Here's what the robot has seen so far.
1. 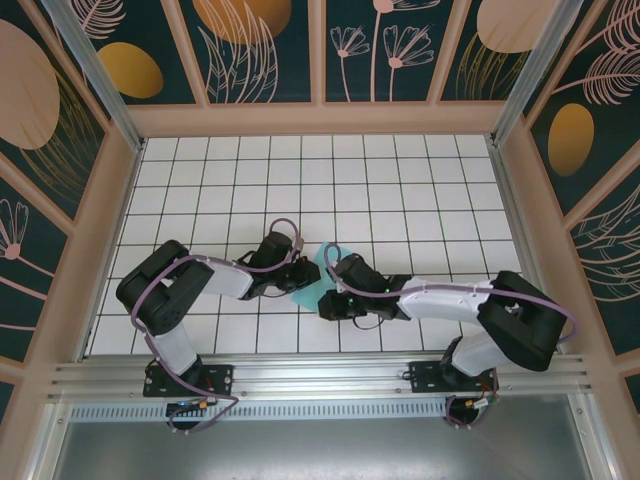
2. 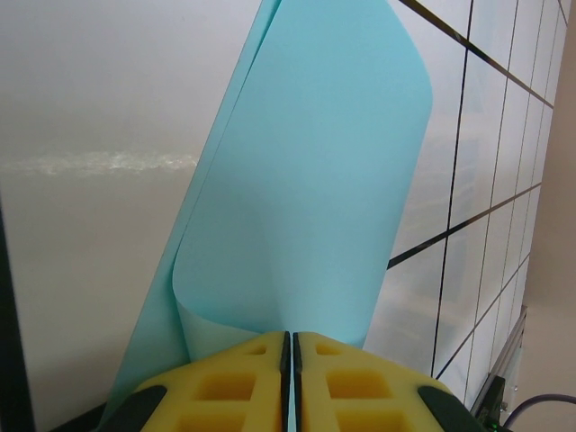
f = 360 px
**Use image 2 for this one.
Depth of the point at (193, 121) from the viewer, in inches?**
2.8

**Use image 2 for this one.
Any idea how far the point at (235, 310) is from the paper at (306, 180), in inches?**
1.5

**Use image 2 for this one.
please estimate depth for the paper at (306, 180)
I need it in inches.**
3.9

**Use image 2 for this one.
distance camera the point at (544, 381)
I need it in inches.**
22.9

